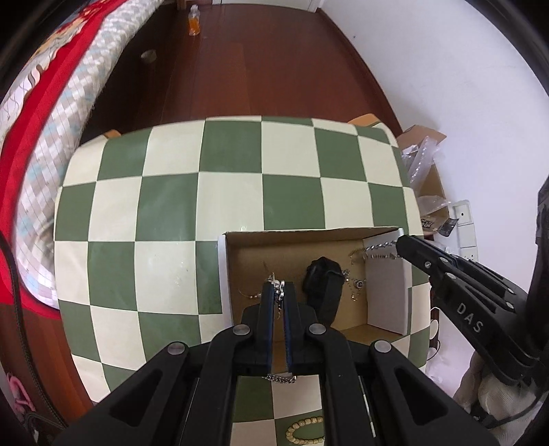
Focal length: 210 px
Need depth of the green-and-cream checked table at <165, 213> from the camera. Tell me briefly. Its depth is about 8.3 in.
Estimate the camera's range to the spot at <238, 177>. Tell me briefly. 9.3 in from the camera.
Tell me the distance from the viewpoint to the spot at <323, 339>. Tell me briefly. Roughly 3.0 in.
